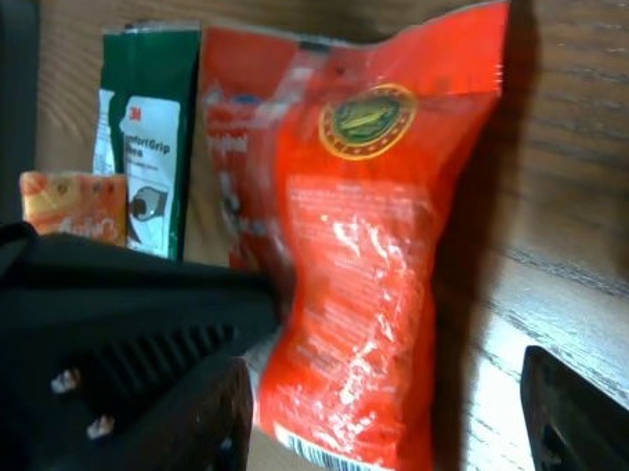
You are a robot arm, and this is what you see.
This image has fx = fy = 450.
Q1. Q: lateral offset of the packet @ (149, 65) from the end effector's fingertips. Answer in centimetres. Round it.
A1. 14 centimetres to the left or so.

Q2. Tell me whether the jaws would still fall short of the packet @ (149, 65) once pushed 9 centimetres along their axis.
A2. Yes

